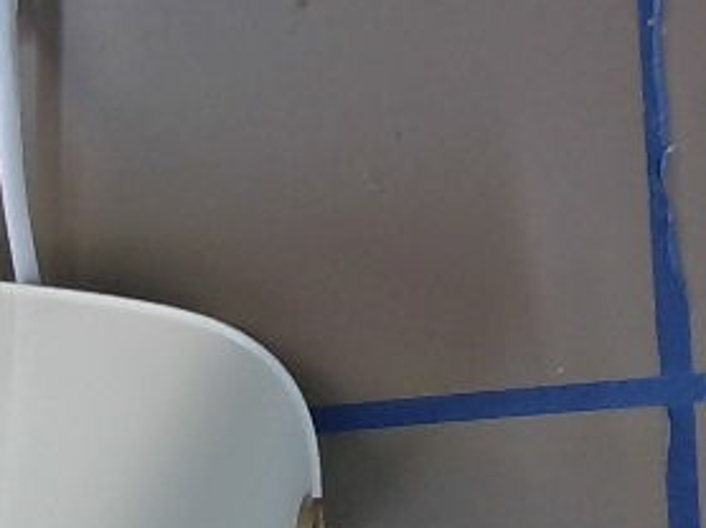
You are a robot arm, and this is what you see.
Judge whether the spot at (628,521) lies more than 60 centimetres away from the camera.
no
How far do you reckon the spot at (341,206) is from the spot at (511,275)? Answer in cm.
About 5.4 centimetres.
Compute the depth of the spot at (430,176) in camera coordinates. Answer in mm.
Maybe 337 millimetres.
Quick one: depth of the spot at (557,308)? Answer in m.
It's 0.348 metres away.
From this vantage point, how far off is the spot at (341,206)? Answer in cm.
Roughly 34.5 centimetres.
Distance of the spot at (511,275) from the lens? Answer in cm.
The spot at (511,275) sits about 34.6 centimetres away.
